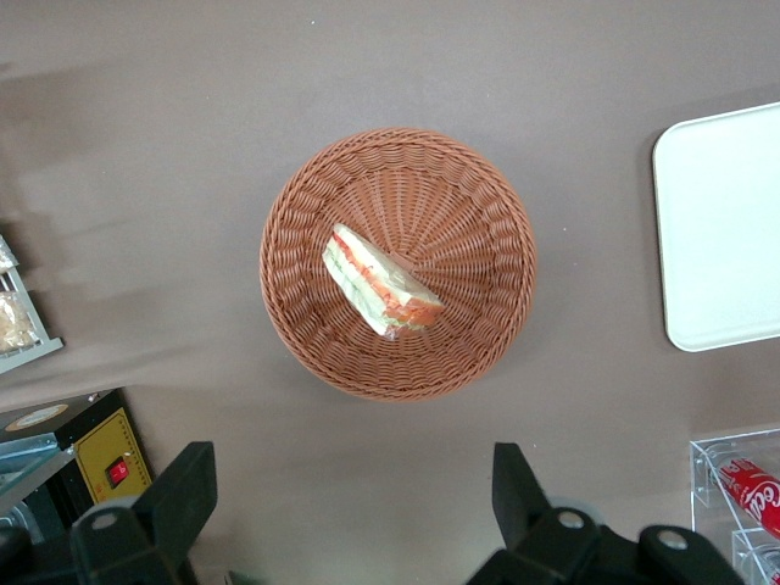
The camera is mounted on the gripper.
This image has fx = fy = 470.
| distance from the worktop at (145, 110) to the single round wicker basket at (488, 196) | 0.39 m |
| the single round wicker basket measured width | 0.29 m |
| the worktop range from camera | 0.52 m |
